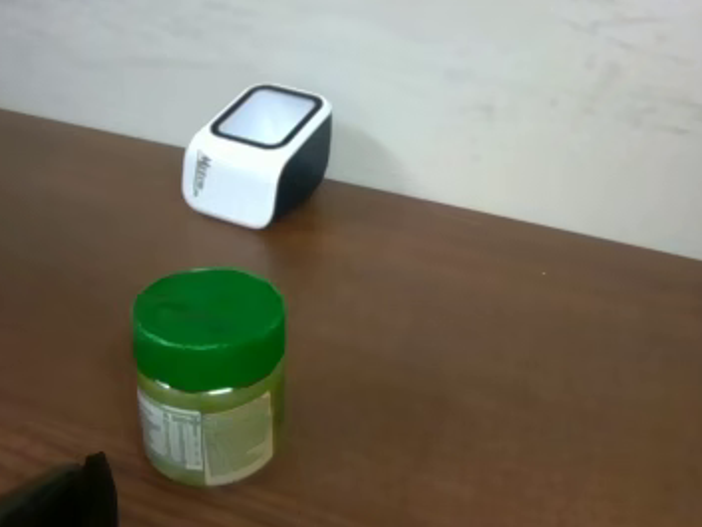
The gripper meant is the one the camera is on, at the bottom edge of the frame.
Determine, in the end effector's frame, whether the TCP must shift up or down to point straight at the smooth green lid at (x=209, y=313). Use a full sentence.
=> To aim directly at the smooth green lid at (x=209, y=313), the end effector must shift, in its own frame, down.
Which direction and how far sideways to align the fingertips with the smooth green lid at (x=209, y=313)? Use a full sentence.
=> Relative to the jaws, the side-to-side position of the smooth green lid at (x=209, y=313) is 0.091 meters left.
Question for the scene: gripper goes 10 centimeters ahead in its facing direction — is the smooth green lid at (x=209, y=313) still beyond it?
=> yes
